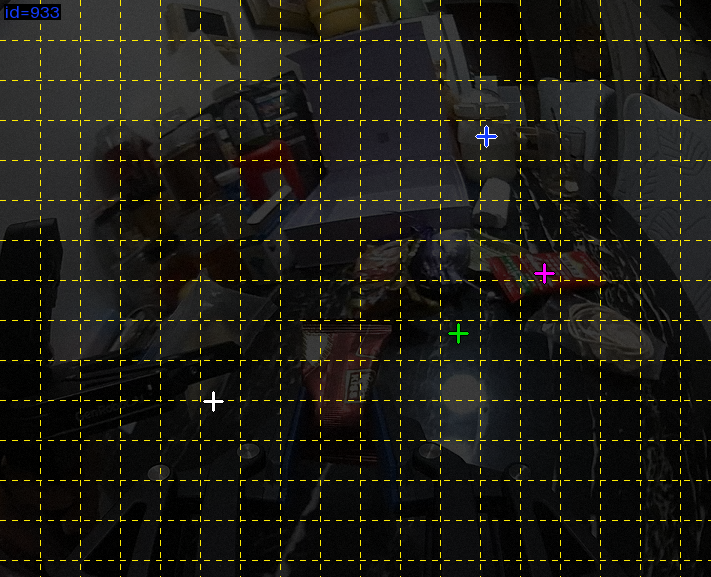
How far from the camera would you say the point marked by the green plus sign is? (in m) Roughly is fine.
~0.24 metres
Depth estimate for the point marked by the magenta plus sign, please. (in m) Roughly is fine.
~0.24 metres
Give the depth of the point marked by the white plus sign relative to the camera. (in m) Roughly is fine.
~0.24 metres
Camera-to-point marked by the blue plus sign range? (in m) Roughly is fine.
~0.39 metres
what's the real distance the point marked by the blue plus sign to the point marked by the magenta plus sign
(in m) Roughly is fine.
~0.27 metres
